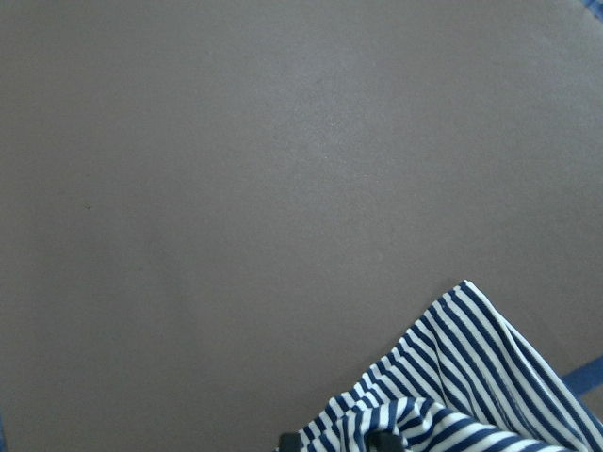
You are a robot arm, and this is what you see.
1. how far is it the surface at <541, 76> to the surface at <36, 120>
My estimate is 309 millimeters.
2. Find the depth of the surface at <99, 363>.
The depth is 216 millimeters.
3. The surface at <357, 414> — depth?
185 millimeters from the camera.
